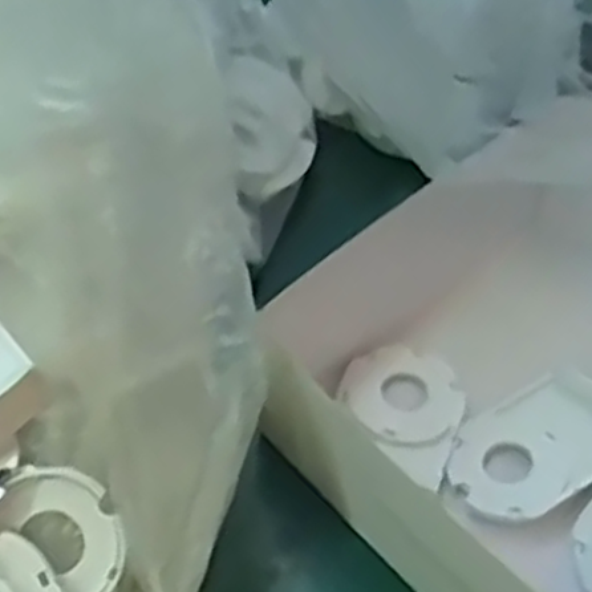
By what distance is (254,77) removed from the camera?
53.3 centimetres

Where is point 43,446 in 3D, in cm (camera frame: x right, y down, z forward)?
(-8.9, 5.3, 35.6)

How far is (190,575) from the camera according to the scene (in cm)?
35.1

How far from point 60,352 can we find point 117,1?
0.153 metres

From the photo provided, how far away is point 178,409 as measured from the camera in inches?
13.80

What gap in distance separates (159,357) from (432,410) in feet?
0.529

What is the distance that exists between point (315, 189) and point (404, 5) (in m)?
0.207

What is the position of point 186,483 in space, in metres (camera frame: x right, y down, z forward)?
(-0.038, 0.066, 0.352)

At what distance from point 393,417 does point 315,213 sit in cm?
17.1

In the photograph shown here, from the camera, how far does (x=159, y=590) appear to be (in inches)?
13.71

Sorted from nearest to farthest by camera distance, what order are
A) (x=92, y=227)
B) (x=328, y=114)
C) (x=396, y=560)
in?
(x=92, y=227), (x=396, y=560), (x=328, y=114)

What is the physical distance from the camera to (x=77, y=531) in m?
0.358

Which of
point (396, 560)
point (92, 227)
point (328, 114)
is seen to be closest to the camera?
point (92, 227)

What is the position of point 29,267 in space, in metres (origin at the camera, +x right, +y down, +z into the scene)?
(-0.093, -0.010, 0.351)

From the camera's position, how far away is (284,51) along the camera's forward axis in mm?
562

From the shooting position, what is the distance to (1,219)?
35.6 centimetres

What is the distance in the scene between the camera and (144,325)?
343 mm

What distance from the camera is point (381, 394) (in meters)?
0.459

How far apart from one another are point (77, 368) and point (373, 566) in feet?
0.532

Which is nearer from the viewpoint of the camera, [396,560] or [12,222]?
[12,222]

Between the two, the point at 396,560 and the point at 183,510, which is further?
the point at 396,560

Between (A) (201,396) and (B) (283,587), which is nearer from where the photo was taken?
(A) (201,396)

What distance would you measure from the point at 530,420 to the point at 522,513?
0.151ft
